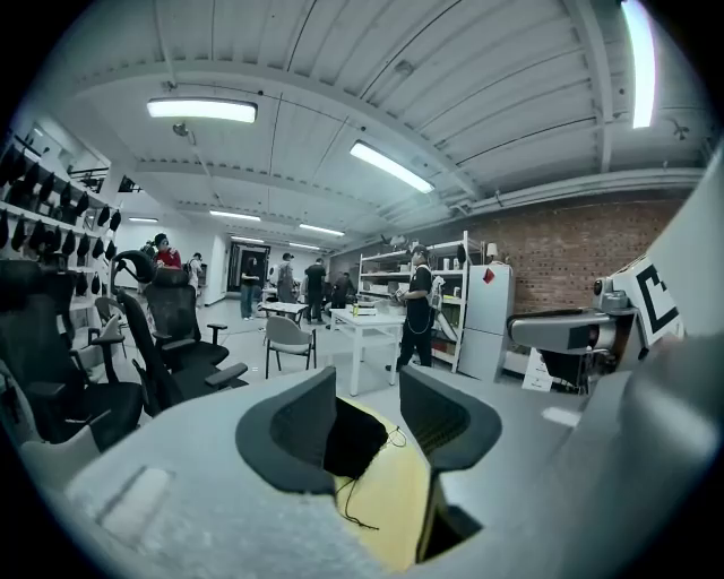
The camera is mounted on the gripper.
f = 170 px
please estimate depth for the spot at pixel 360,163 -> about 7.1 ft
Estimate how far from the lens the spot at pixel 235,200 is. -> about 10.4 ft
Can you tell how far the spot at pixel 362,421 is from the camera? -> about 1.4 ft
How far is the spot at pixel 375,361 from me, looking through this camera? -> about 8.0 ft
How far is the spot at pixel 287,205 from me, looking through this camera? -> about 11.7 ft
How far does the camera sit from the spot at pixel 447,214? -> about 9.4 ft
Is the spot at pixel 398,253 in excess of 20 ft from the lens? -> no
